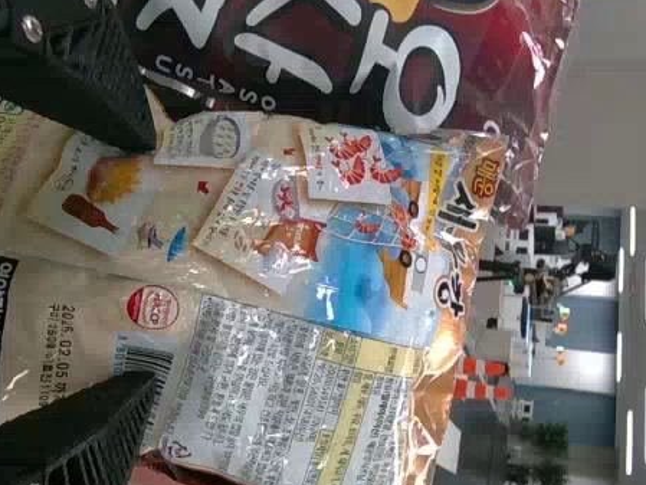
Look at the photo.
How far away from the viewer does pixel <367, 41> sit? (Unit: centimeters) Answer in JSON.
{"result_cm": 23.2}

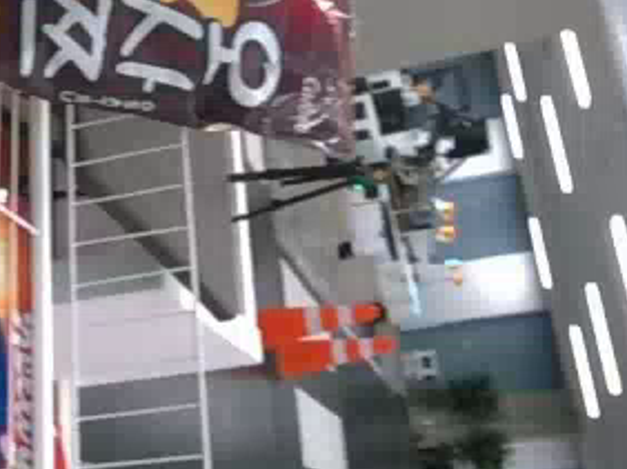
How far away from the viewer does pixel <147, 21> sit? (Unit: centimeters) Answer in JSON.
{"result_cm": 47.2}

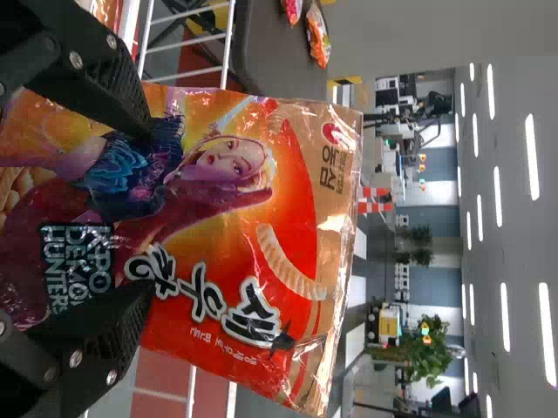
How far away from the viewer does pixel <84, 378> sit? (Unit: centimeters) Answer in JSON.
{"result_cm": 10.4}

